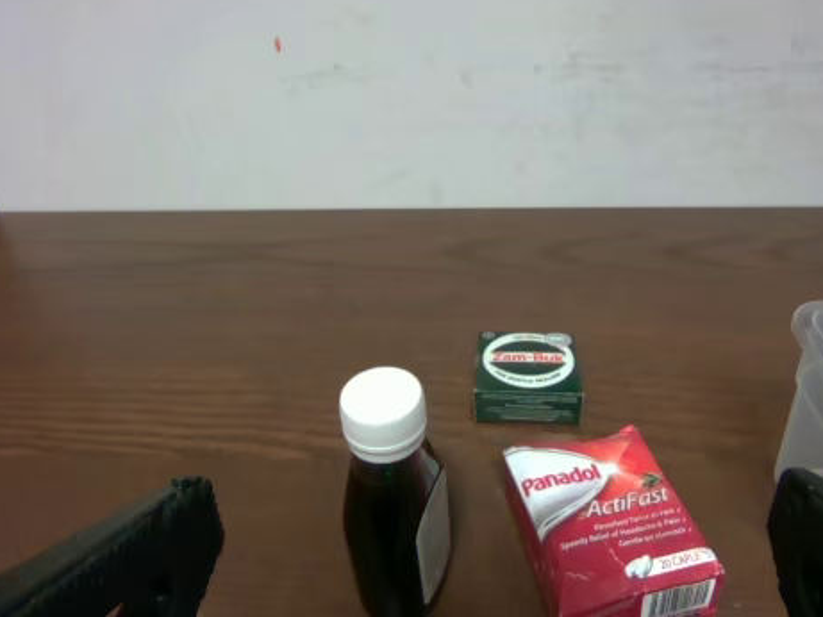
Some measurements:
1. which way do i move the gripper sideways to line up with the red Panadol packet?
right
2. Would the fingertips overshoot the level of the red Panadol packet were the gripper moved 4.3 centimetres forward along its axis? (Y/N)
N
